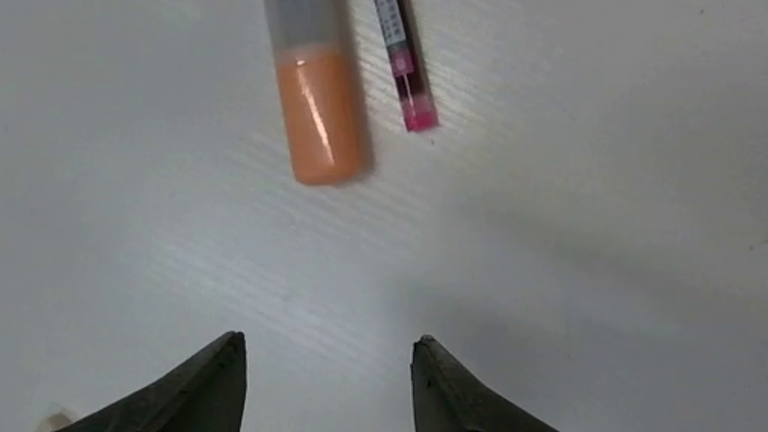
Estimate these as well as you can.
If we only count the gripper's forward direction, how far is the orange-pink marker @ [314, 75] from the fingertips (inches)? 3.7
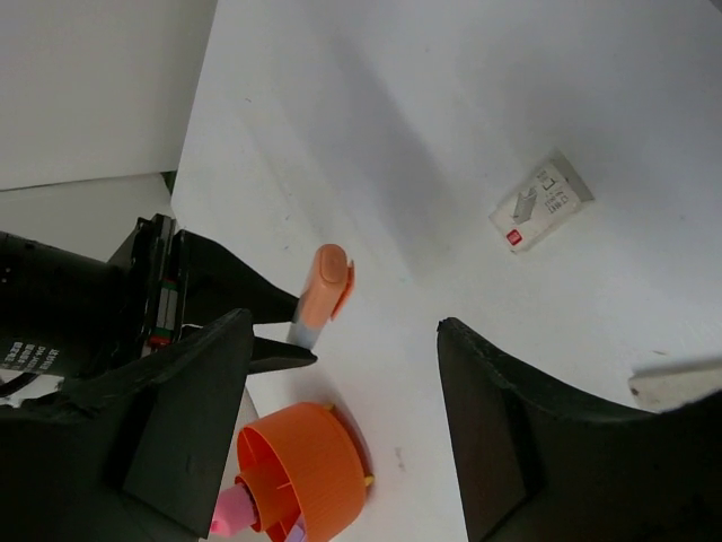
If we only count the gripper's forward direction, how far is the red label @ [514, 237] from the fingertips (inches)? 4.4
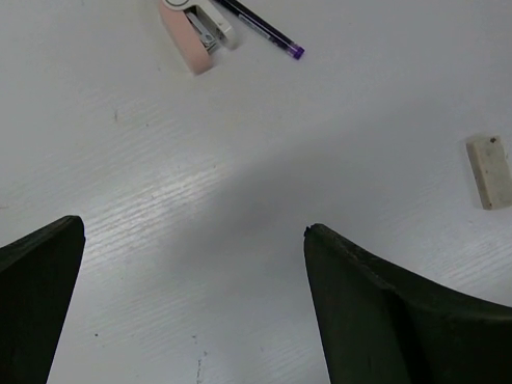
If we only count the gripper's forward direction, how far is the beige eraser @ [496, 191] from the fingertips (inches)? 4.3
